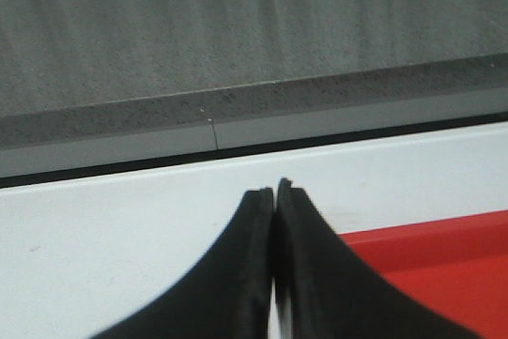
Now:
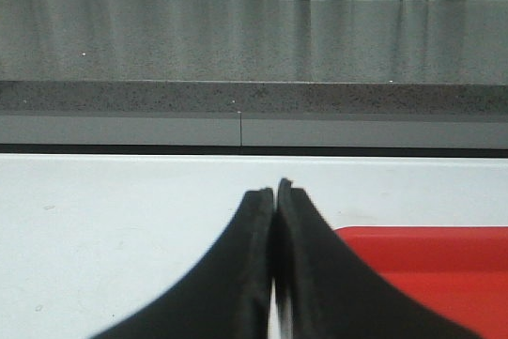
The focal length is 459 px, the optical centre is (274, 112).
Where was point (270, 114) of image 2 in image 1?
[241, 116]
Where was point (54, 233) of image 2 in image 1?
[44, 278]
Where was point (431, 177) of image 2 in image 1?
[405, 158]
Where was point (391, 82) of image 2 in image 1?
[355, 69]
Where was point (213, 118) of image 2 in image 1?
[185, 128]
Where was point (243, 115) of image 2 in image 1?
[214, 121]
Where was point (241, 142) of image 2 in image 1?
[217, 145]
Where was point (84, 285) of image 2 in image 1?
[81, 332]
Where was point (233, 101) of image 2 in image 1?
[201, 110]
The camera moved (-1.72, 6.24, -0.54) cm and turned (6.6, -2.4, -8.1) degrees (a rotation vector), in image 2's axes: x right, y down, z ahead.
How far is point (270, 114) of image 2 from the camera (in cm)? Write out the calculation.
Same point in image 1: (241, 116)
Lens distortion: small
With the camera's turn undone = (241, 116) rotated by (-6.6, 2.4, 8.1) degrees = (256, 166)
Shift in y = 166 - 114 = 52 px
Pixels from centre = 166 - 112 = 54 px
Depth = (focal length · move down - pixels from centre · move ahead) / shift = (459 · 6.24 - 54 · (-0.54)) / 52 = (2864.16 - (-29.16)) / 52 = 2893.32 / 52 = 55.6 cm
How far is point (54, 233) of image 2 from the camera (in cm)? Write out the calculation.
Same point in image 1: (44, 278)
Lens distortion: small
With the camera's turn undone = (44, 278) rotated by (-6.6, 2.4, 8.1) degrees = (33, 302)
Shift in y = 302 - 233 = 69 px
Pixels from centre = 302 - 112 = 190 px
Depth = (focal length · move down - pixels from centre · move ahead) / shift = (459 · 6.24 - 190 · (-0.54)) / 69 = (2864.16 - (-102.6)) / 69 = 2966.76 / 69 = 43.0 cm
